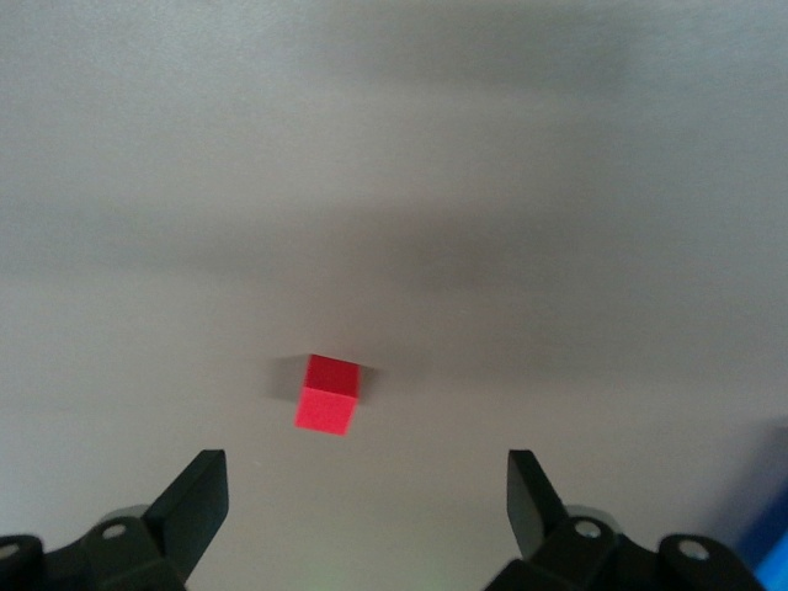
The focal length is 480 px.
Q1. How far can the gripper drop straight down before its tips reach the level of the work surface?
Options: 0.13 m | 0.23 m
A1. 0.13 m

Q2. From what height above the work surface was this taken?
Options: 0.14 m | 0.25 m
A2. 0.25 m

